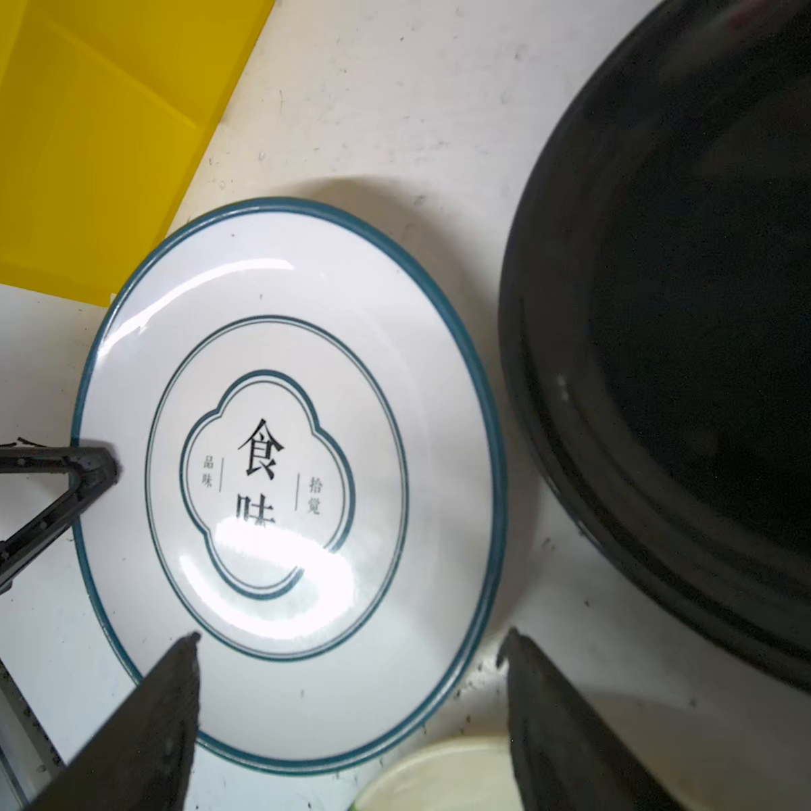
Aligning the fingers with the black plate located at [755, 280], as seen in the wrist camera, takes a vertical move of 6.5 cm up.
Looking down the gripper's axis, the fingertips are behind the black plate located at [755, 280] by 4.1 cm.
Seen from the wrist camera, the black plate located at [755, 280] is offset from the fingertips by 9.0 cm to the right.
